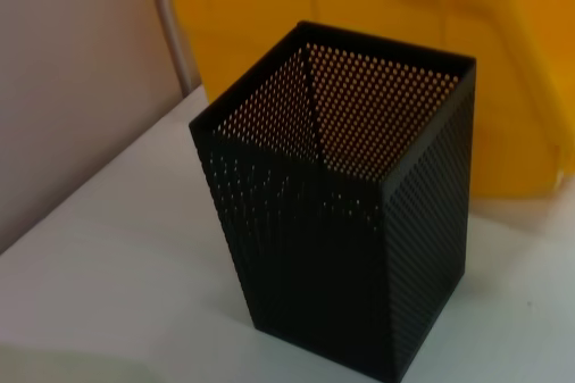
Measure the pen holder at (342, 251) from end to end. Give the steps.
True span ≈ 12.6 cm
Edges: (295, 344), (363, 34)
Apparent span = √((363 - 295)² + (344 - 34)²) = 317 px
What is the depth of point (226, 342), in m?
0.300
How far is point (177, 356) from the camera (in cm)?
29.8
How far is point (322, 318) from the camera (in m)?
0.268
